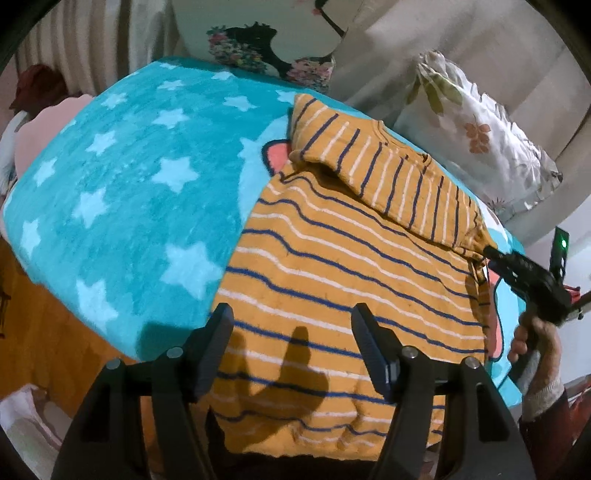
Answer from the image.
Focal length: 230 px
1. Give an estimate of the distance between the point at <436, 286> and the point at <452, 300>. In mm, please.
Approximately 42mm.
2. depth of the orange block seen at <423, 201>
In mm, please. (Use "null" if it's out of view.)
null
